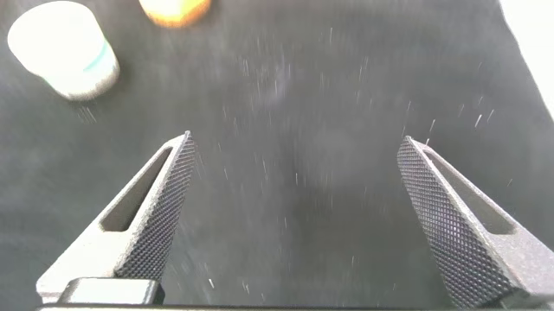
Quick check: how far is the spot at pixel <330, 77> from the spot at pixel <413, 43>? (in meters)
about 0.10 meters
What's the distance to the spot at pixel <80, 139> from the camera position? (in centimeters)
about 24 centimeters
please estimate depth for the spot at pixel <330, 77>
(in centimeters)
about 27 centimeters
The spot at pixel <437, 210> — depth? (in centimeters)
about 10 centimeters
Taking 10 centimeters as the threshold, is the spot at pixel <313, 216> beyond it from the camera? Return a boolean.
true
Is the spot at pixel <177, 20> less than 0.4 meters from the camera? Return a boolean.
true
